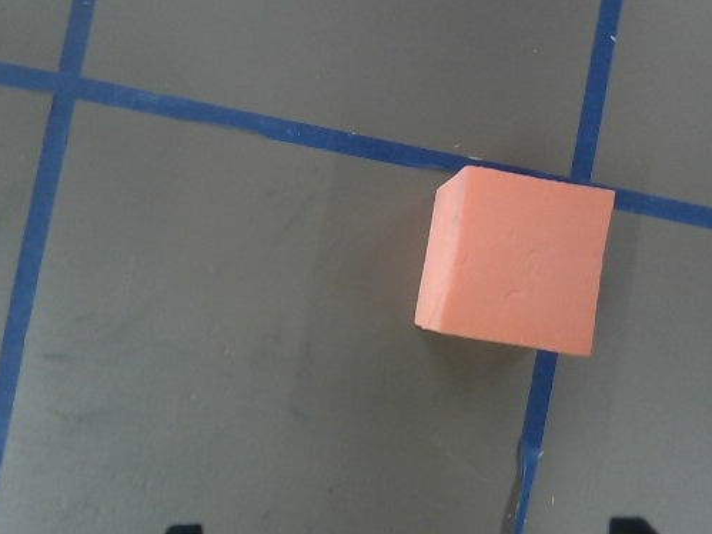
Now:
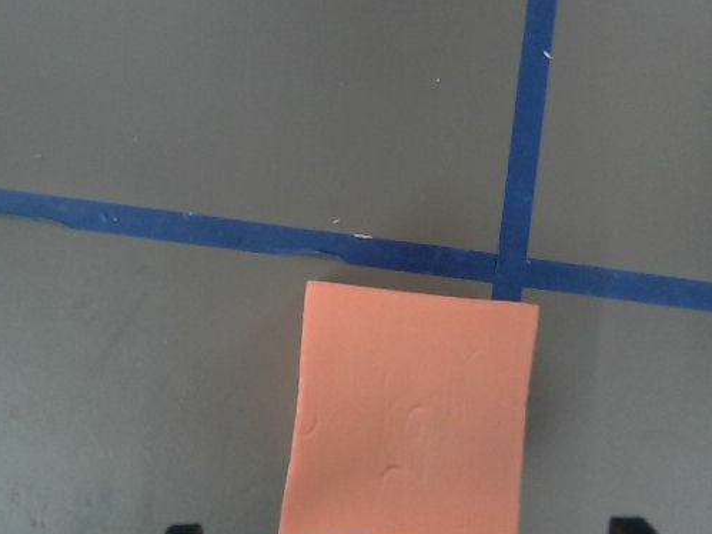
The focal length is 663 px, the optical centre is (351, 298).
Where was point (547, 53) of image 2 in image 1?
[613, 37]
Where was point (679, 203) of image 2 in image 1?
[700, 151]
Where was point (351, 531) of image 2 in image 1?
[486, 330]
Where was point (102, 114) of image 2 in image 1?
[294, 57]
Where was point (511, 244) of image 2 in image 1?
[580, 172]
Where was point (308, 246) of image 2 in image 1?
[436, 163]
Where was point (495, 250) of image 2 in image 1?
[569, 175]
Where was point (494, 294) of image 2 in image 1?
hidden
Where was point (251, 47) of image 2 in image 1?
[404, 17]
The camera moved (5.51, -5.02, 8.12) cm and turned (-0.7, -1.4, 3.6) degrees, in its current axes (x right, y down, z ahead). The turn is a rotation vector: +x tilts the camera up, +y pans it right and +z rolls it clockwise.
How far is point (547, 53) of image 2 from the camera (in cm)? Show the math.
Same point in image 1: (613, 37)
Lens distortion: small
Without the rotation = (613, 37) rotated by (0.7, 1.4, -3.6) degrees = (616, 8)
Parallax in x = 616 - 547 = 69 px
Pixels from centre = 616 - 351 = 265 px
Depth = (focal length * move right - pixels from centre * move ahead) / parallax = (663 * 5.51 - 265 * 8.12) / 69 = (3653.13 - 2151.8) / 69 = 1501.33 / 69 = 21.8 cm
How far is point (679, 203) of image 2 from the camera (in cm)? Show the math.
Same point in image 1: (700, 151)
Lens distortion: small
Without the rotation = (700, 151) rotated by (0.7, 1.4, -3.6) degrees = (712, 118)
Parallax in y = 118 - 203 = -85 px
Pixels from centre = 118 - 298 = -180 px
Depth = (focal length * move down - pixels from centre * move ahead) / parallax = (663 * (-5.02) - (-180) * 8.12) / (-85) = (-3328.26 - (-1461.6)) / (-85) = -1866.66 / (-85) = 22.0 cm
